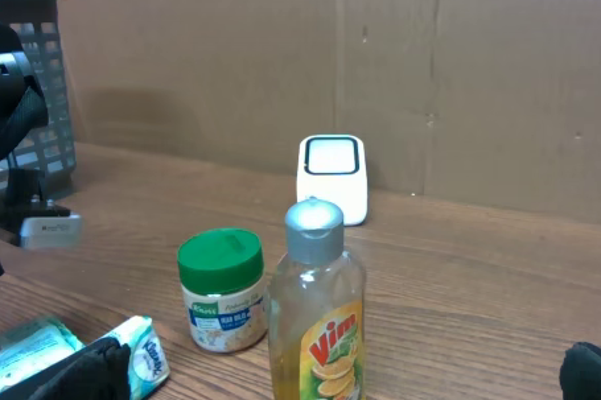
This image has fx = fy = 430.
Tell me whether the jaws would still fall short of the bottle located at (316, 287) once pushed 20 cm along their axis. (yes/no) -> no
For alignment with the bottle located at (316, 287), what lateral step should the arm take (centimetres)? No need to be exact. -> left by 2
